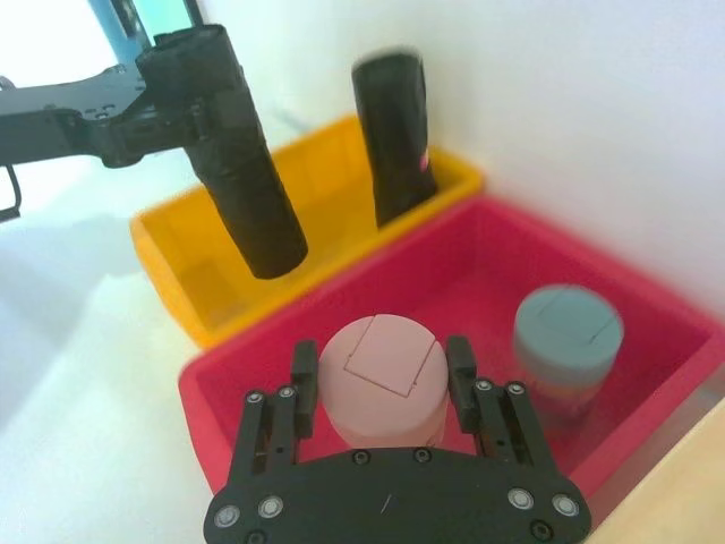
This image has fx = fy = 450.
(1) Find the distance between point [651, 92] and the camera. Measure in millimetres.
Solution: 223
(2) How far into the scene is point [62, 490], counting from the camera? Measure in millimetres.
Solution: 290
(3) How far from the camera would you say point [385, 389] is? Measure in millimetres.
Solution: 161
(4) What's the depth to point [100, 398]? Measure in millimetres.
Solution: 331
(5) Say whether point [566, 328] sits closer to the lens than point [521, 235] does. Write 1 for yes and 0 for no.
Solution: 1
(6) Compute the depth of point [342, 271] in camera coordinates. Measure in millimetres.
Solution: 290
